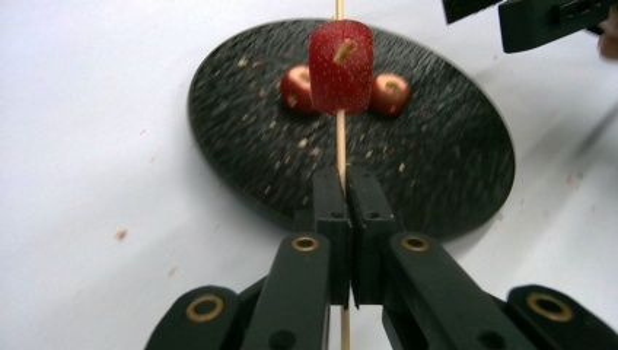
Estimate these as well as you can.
### Checking: how far is the spot at x=180, y=219 from my camera right now?
(1) 0.236 m
(2) 0.161 m
(2) 0.161 m

### Please report the distance between the lens and the spot at x=149, y=38.
(1) 0.530 m
(2) 0.251 m
(2) 0.251 m

### What distance separates the spot at x=249, y=165 from the camera?
(1) 0.166 m
(2) 0.080 m
(1) 0.166 m

